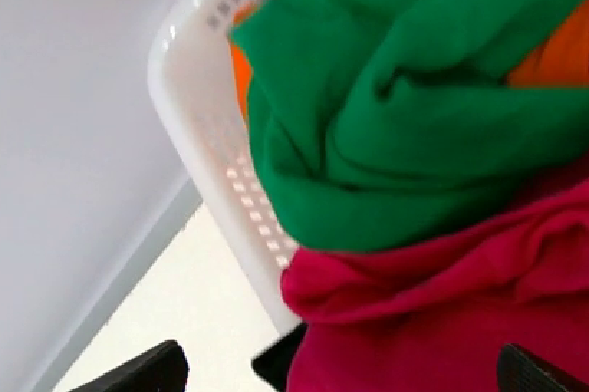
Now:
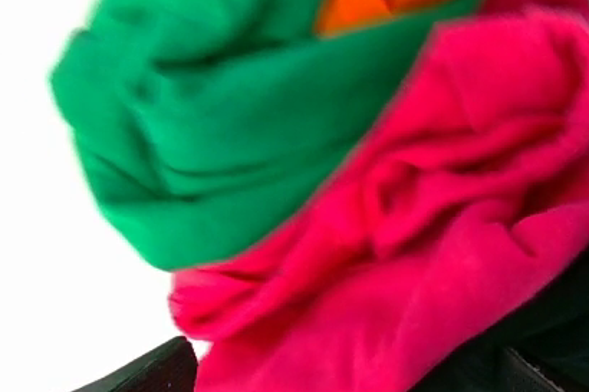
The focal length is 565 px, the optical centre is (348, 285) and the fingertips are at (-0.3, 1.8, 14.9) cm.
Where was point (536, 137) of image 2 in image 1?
out of view
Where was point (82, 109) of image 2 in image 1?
[285, 83]
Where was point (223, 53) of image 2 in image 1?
[440, 73]
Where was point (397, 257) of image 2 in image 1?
[534, 304]
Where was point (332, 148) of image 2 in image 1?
[482, 182]
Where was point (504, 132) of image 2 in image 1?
out of view
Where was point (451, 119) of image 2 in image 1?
out of view
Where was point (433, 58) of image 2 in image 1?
out of view
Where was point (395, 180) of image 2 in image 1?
[558, 234]
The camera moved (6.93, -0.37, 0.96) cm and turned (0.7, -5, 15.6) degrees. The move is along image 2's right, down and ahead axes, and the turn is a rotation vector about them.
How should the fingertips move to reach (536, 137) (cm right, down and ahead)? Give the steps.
In image 1: out of view, so can't triangulate
Depth ≈ 15.1 cm
Right of the camera = (x - centre x) × depth / focal length = (536 - 348) × 15.1 / 565 = 5.0 cm
Down from the camera = (y - centre y) × depth / focal length = (137 - 285) × 15.1 / 565 = -4.0 cm
Offset = (right, down, depth) - fingertips = (5.0, -4.0, 15.1) - (-0.3, 1.8, 14.9) = (5.3, -5.8, 0.2) cm
Between the fingers? no
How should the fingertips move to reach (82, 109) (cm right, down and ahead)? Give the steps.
In image 1: (285, 83)
Lens distortion: small
Without the rotation = (285, 83) rotated by (-0.7, 5, -15.6) degrees = (284, 110)
Parallax in x = 284 - 82 = 202 px
Pixels from centre = 284 - 348 = -64 px
Depth = (focal length × move right - pixels from centre × move ahead) / parallax = (565 × 6.93 - (-64) × 0.96) / 202 = (3915.45 - (-61.44)) / 202 = 3976.89 / 202 = 19.7 cm
Right of the camera = (x - centre x) × depth / focal length = (82 - 348) × 19.7 / 565 = -9.3 cm
Down from the camera = (y - centre y) × depth / focal length = (109 - 285) × 19.7 / 565 = -6.1 cm
Offset = (right, down, depth) - fingertips = (-9.3, -6.1, 19.7) - (-0.3, 1.8, 14.9) = (-9.0, -7.9, 4.8) cm
Between the fingers? no
